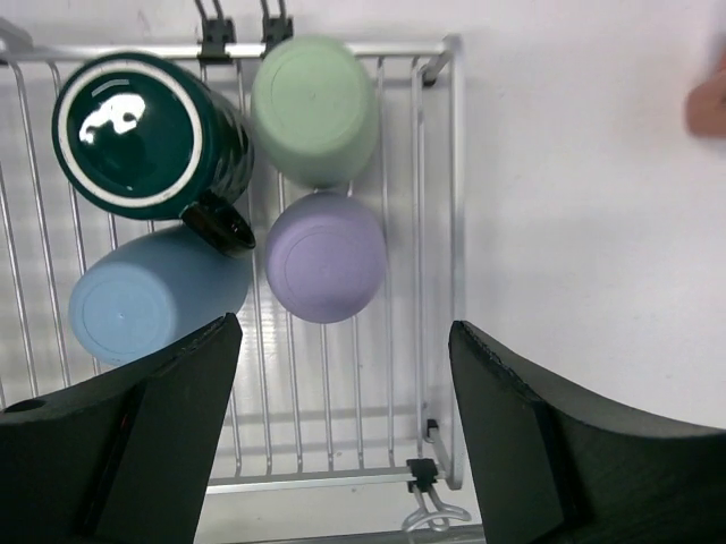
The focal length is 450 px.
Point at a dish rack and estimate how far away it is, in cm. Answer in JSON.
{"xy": [346, 402], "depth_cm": 38.7}
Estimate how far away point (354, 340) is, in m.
0.377
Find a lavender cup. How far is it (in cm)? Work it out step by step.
Location: (326, 244)
Edges: (266, 257), (385, 257)
Size in pixels = 385 - 266 = 119 px
Real size ≈ 5.7 cm
Depth = focal length × real size / size in pixels = 450 × 5.7 / 119 = 21.6 cm
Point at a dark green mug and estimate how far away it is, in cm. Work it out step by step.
Location: (150, 144)
Edges: (56, 106), (249, 176)
Size in pixels = √((249 - 56)² + (176 - 106)²) = 205 px
Real size ≈ 10.7 cm
Depth = focal length × real size / size in pixels = 450 × 10.7 / 205 = 23.5 cm
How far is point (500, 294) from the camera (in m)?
0.381
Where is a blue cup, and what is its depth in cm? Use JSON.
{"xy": [165, 283], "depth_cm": 21.0}
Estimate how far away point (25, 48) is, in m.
0.251
